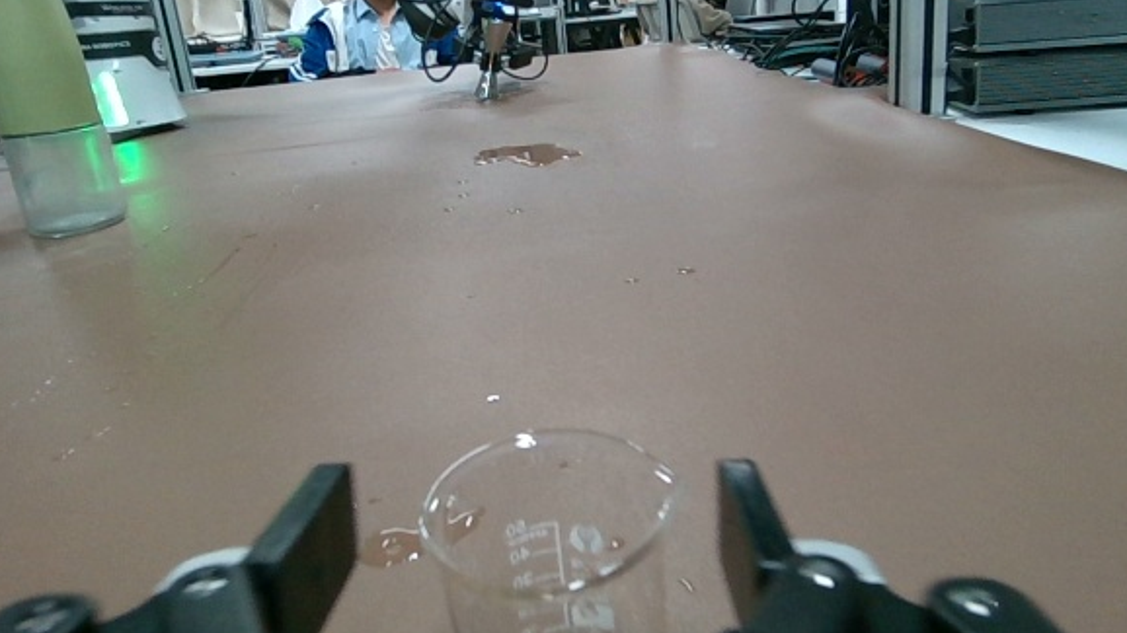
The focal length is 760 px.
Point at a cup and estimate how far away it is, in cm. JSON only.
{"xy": [541, 528], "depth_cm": 22.4}
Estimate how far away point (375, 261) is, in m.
0.48
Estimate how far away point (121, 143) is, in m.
1.07
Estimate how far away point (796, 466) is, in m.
0.25
